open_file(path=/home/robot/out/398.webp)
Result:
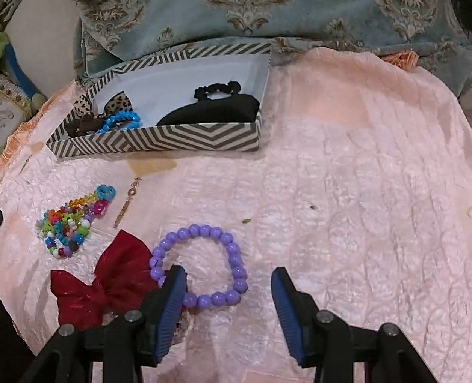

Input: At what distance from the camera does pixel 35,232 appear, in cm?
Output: about 20.0cm
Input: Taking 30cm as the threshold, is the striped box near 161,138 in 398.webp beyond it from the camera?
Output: no
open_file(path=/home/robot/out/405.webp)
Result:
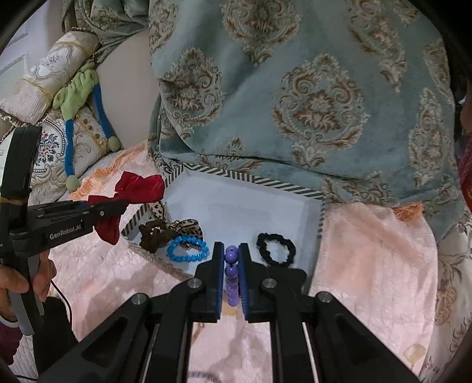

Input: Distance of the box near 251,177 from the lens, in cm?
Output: about 36.3cm
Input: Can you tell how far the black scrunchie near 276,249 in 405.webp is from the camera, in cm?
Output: about 28.0cm
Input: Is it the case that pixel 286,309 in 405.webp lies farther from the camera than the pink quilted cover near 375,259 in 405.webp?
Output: no
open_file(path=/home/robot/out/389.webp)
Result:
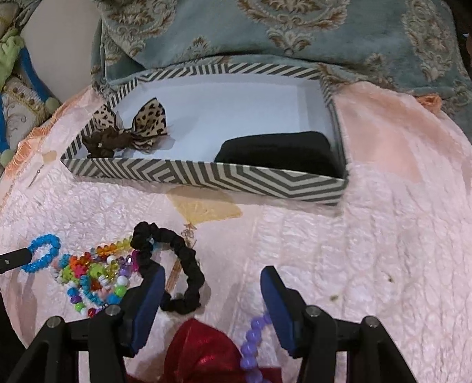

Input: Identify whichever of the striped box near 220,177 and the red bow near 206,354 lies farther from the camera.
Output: the striped box
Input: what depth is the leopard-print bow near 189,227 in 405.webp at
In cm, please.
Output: about 28.5cm
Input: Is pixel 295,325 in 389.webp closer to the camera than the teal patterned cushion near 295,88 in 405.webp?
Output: yes
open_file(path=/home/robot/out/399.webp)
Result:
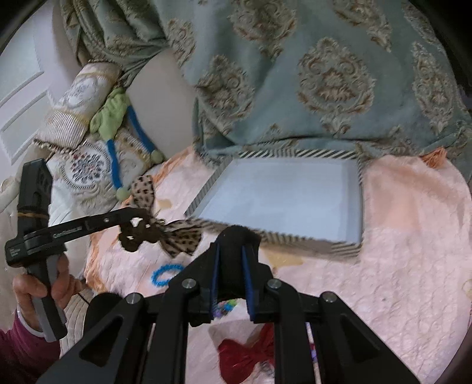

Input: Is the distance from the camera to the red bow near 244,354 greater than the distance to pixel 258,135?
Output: no
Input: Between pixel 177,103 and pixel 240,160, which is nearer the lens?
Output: pixel 240,160
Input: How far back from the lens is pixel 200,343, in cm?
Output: about 17.8cm
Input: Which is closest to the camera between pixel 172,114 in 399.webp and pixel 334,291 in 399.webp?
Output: pixel 334,291 in 399.webp
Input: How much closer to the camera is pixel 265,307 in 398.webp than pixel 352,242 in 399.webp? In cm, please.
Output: 4.9cm
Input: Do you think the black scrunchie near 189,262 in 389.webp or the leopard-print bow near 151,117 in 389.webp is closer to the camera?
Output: the black scrunchie
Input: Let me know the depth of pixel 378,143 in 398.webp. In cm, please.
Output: about 20.3cm
